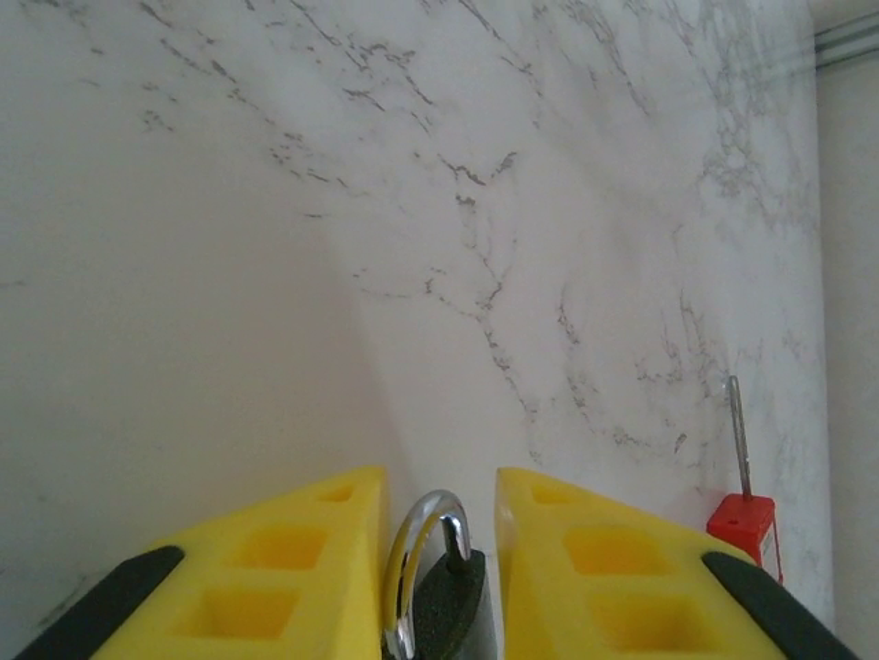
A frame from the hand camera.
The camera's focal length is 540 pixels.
[request] If the red padlock at 743,521 were nudged slightly to the left in the image, would the gap between it and the dark lock at 437,619 in the photo shrink?
[reply] yes
[request] Cropping steadily from the left border, which object starts losing pixels first: the red padlock at 743,521 or the dark lock at 437,619?
[reply] the dark lock
[request] Suppose we store range-from-camera for the red padlock at 743,521 and the dark lock at 437,619. Which gets the maximum of the two ranges, the red padlock at 743,521 or the dark lock at 437,619?
[reply] the red padlock
[request] Should the photographer's focus distance for the dark lock at 437,619 be set farther or nearer compared with that for the red padlock at 743,521?
[reply] nearer
